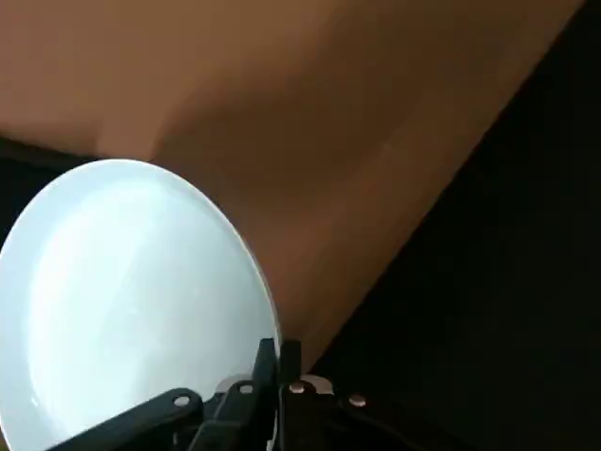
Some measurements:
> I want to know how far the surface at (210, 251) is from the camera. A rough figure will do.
approximately 17 centimeters
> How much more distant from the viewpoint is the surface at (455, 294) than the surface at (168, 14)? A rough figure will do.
approximately 26 centimeters
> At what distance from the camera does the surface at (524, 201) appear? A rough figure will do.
approximately 47 centimeters
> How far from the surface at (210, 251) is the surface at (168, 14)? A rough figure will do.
approximately 20 centimeters
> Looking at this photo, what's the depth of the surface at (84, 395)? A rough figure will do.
approximately 19 centimeters
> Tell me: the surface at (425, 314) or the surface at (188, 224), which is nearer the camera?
the surface at (188, 224)
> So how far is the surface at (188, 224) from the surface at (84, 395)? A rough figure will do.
approximately 11 centimeters
